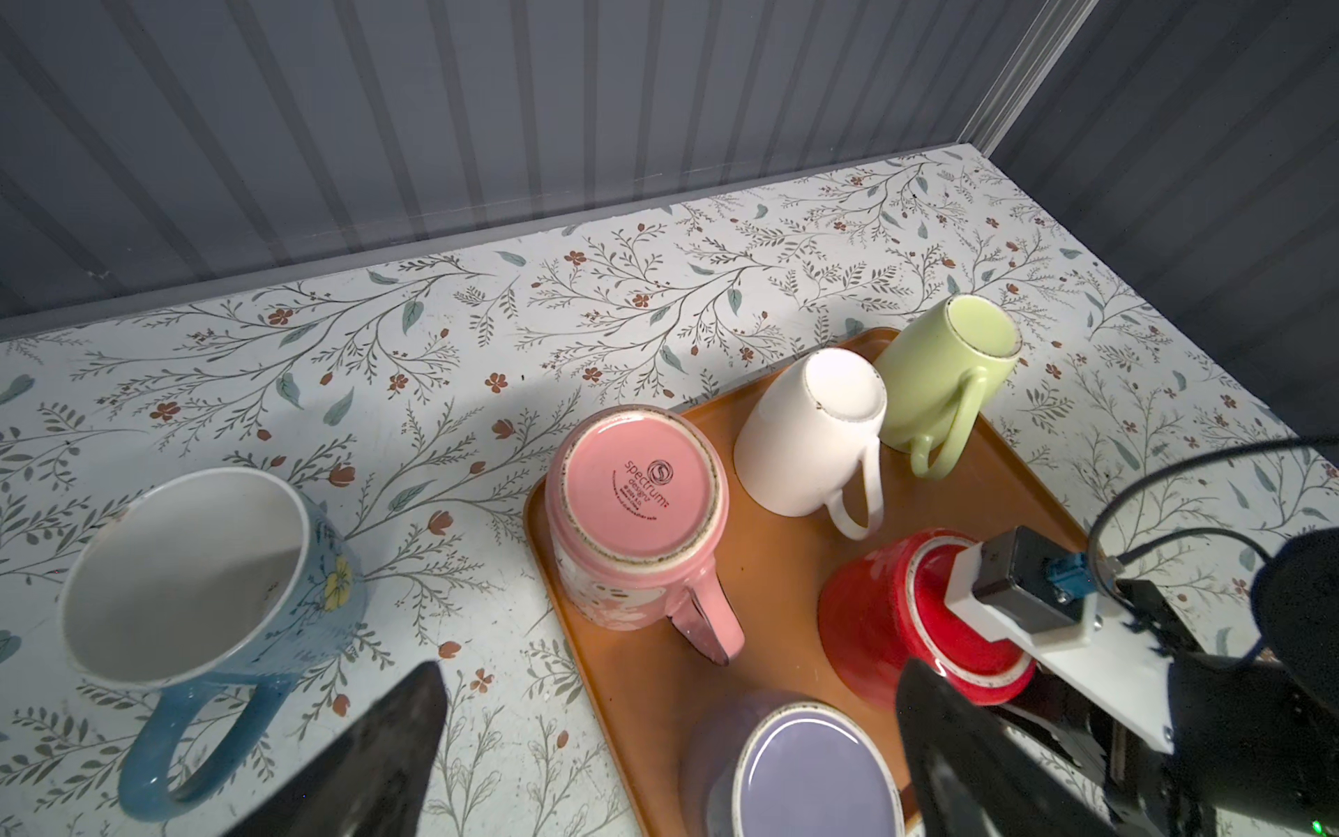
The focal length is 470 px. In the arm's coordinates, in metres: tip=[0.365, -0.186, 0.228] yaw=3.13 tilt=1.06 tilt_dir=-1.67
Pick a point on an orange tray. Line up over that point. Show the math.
Orange tray: at (775, 572)
Spot straight below the gripper: (620, 724)
Gap right in the image ≈ 0.103 m
Gap up in the image ≈ 0.084 m
Image right, in the arm's axes = (cos(yaw), sin(yaw)) = (cos(3.13), sin(3.13)) = (-1.000, 0.012)
Image up, in the arm's axes = (-sin(yaw), cos(yaw)) = (-0.012, -1.000)
Move = gap right × image right + gap up × image up = 0.103 × (-1.000, 0.012) + 0.084 × (-0.012, -1.000) = (-0.104, -0.083) m
Target = tip + move = (0.365, -0.186) + (-0.104, -0.083) = (0.261, -0.269) m
Length of the move = √((-0.104)² + (-0.083)²) = 0.133 m
Lined up already (within 0.02 m)? 0.133 ≥ 0.02, so no
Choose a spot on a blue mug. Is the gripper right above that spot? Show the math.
Blue mug: at (209, 600)
Spot straight below the gripper: (620, 724)
Gap right in the image ≈ -0.214 m
Gap up in the image ≈ 0.051 m
Image right, in the arm's axes = (cos(yaw), sin(yaw)) = (cos(3.13), sin(3.13)) = (-1.000, 0.012)
Image up, in the arm's axes = (-sin(yaw), cos(yaw)) = (-0.012, -1.000)
Move = gap right × image right + gap up × image up = -0.214 × (-1.000, 0.012) + 0.051 × (-0.012, -1.000) = (0.213, -0.054) m
Target = tip + move = (0.365, -0.186) + (0.213, -0.054) = (0.578, -0.240) m
Length of the move = √(0.213² + (-0.054)²) = 0.220 m
Lined up (within 0.02 m)? 0.220 ≥ 0.02, so no
